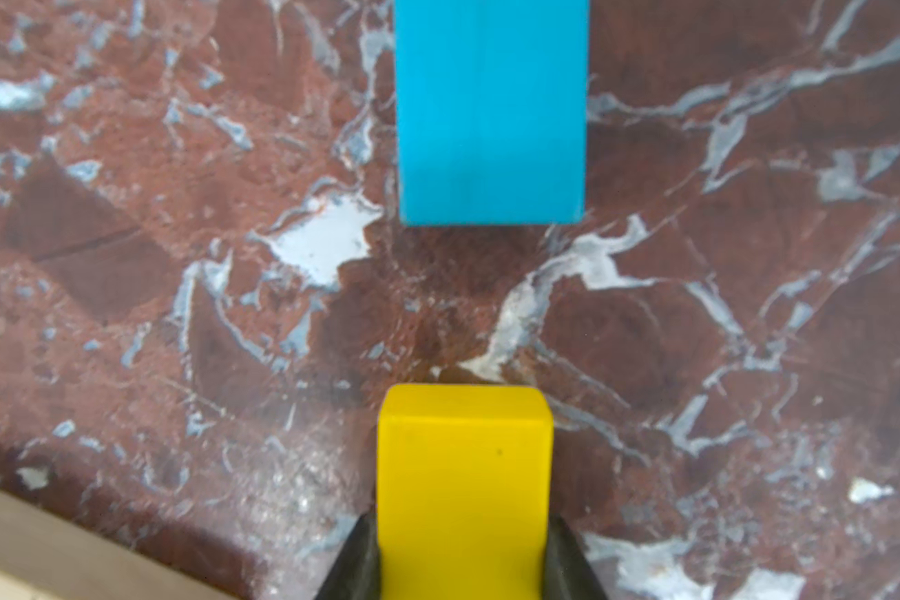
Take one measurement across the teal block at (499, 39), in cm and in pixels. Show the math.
True span ≈ 2.9 cm
Endpoints: (394, 39), (588, 39)
Span in the image = 588 − 394 = 194 px
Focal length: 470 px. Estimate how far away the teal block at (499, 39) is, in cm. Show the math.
Distance from the camera = focal length × true span / span in the image = 470 × 2.9 / 194 = 7.0 cm
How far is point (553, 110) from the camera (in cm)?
7.1
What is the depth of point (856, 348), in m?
0.09
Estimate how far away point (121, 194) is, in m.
0.09
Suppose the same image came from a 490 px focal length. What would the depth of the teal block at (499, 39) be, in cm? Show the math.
Distance from the camera = focal length × true span / span in the image = 490 × 2.9 / 194 = 7.3 cm
